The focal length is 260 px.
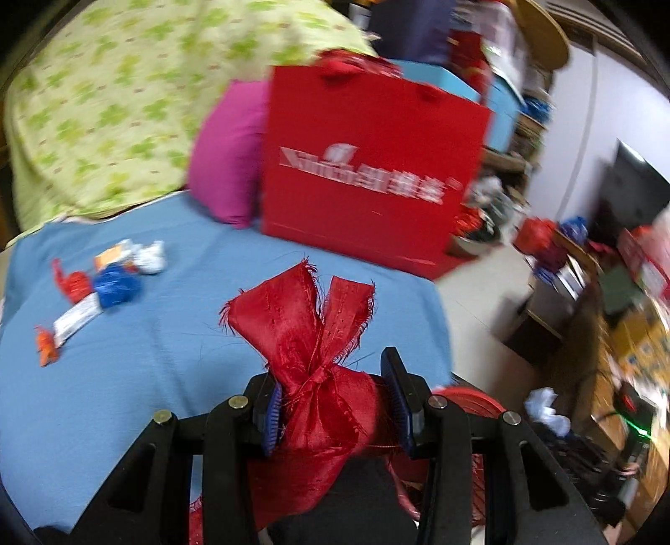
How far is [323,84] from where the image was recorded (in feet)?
0.857

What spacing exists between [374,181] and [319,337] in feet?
1.014

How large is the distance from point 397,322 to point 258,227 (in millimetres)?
348

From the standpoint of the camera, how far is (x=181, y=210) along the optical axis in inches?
22.91

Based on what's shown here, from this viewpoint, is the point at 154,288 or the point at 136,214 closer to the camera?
the point at 154,288

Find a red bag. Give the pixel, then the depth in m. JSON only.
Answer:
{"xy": [369, 176], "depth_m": 0.343}

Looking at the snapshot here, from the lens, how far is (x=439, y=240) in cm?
41.0

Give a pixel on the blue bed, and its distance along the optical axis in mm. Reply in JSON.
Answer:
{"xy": [176, 356], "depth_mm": 277}

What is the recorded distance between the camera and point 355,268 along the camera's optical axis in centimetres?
45.5

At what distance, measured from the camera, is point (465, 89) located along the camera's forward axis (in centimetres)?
48.1

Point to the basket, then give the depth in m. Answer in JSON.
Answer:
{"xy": [473, 398], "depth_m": 0.366}

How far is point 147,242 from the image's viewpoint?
44.5 centimetres

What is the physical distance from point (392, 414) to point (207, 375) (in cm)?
25.8

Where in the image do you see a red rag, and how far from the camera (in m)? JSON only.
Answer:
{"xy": [310, 335], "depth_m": 0.101}

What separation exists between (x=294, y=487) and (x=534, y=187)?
251.1 centimetres

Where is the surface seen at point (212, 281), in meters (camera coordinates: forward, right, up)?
(0.385, -0.197, 0.011)

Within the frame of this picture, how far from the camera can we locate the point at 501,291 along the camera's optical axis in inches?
46.90

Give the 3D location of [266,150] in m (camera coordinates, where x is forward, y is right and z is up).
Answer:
(0.374, -0.113, 0.228)

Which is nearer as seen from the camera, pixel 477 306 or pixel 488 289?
pixel 477 306

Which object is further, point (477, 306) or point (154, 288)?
point (477, 306)

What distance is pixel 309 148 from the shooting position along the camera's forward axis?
1.118ft
